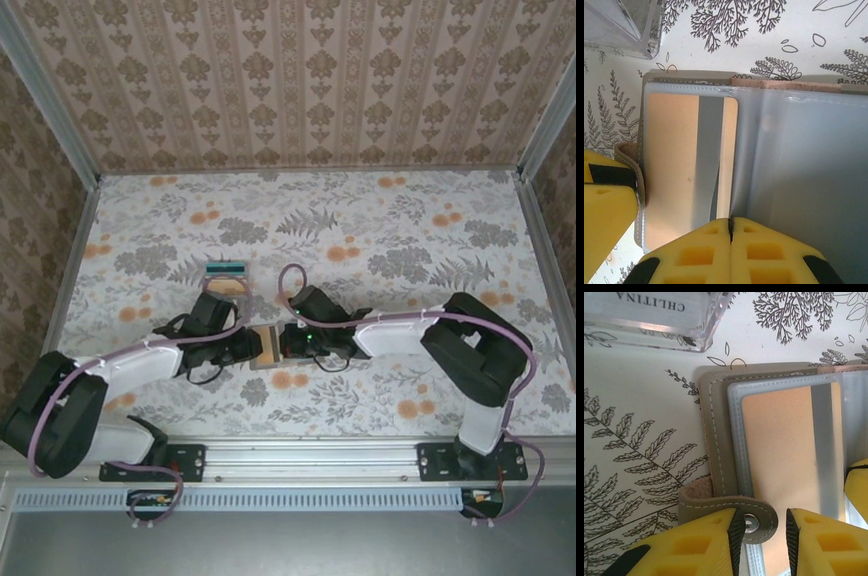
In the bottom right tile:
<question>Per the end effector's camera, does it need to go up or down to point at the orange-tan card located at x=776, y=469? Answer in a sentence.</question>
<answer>To aim directly at the orange-tan card located at x=776, y=469, the end effector must shift, in its own camera frame, up.</answer>
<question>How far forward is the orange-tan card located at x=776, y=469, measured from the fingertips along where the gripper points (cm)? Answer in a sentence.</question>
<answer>Looking down the gripper's axis, the fingertips are behind the orange-tan card located at x=776, y=469 by 1.4 cm.</answer>
